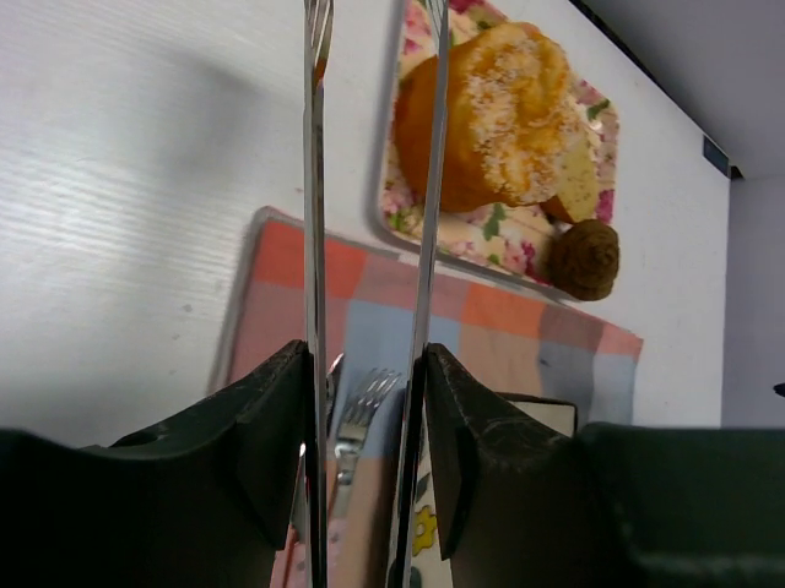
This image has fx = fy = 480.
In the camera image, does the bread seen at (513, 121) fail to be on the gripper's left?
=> Yes.
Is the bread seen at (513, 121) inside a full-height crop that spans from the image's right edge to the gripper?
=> Yes.
